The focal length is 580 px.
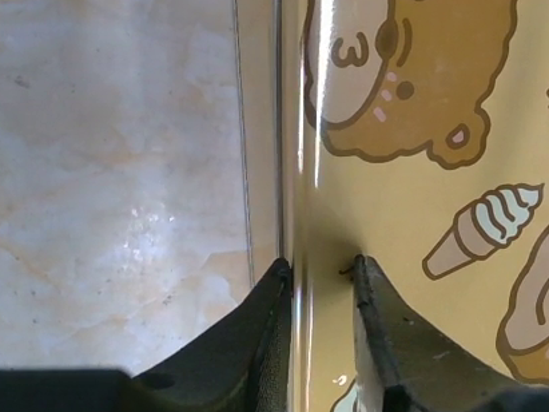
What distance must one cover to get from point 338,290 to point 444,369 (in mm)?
72

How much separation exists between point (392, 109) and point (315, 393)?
8.4 centimetres

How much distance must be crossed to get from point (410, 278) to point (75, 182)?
0.11 m

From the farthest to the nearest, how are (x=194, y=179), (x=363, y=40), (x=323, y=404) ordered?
(x=194, y=179) > (x=323, y=404) > (x=363, y=40)

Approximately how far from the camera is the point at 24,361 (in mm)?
206

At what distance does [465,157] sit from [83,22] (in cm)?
11.3

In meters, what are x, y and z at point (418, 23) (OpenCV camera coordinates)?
(0.032, -0.040, 0.123)

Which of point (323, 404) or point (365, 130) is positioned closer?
point (365, 130)

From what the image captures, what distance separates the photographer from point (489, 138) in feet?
0.46

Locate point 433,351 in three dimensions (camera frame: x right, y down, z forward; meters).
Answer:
(0.024, 0.022, 0.085)

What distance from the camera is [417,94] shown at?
0.425 ft

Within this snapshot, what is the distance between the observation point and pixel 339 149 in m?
0.13

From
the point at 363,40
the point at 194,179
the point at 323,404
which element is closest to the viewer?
the point at 363,40

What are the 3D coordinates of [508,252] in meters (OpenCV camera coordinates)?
(0.066, 0.013, 0.157)

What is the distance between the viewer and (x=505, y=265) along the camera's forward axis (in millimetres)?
159

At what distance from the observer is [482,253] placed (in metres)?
0.15

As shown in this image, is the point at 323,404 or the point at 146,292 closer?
the point at 323,404

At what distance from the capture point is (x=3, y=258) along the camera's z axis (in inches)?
7.48

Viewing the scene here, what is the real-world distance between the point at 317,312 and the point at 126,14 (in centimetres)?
10.1

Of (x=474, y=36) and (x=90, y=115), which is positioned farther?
(x=90, y=115)

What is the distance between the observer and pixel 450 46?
127mm

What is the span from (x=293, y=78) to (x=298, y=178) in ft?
0.08

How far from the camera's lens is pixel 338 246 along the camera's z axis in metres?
0.14
